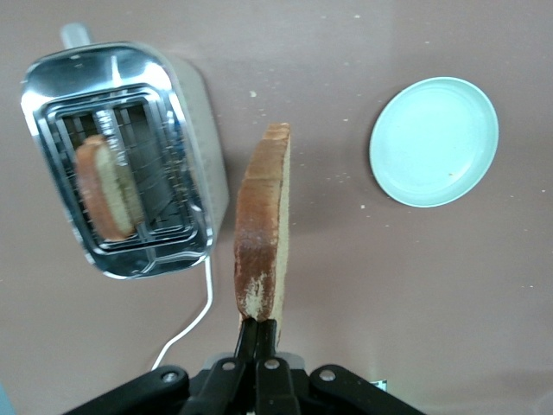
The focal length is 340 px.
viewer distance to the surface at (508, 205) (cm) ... 57.1
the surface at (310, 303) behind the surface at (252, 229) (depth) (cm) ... 48.4
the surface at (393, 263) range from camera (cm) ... 60.1
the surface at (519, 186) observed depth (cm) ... 56.1
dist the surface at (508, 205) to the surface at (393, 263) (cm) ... 21.8
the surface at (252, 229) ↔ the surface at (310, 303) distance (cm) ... 51.6
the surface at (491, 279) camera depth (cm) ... 62.2
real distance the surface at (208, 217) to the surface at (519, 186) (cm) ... 52.2
